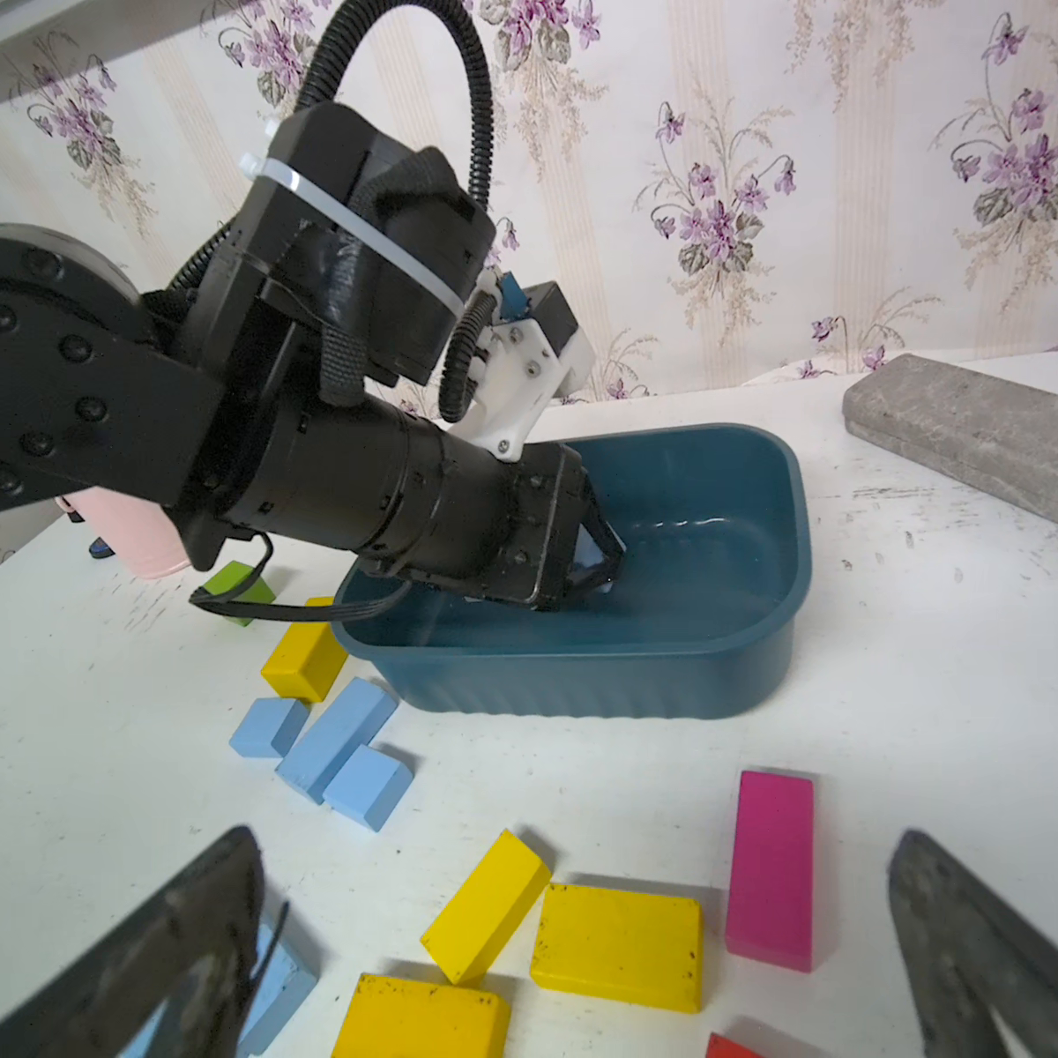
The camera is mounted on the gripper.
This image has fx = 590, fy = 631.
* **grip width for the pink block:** 30mm
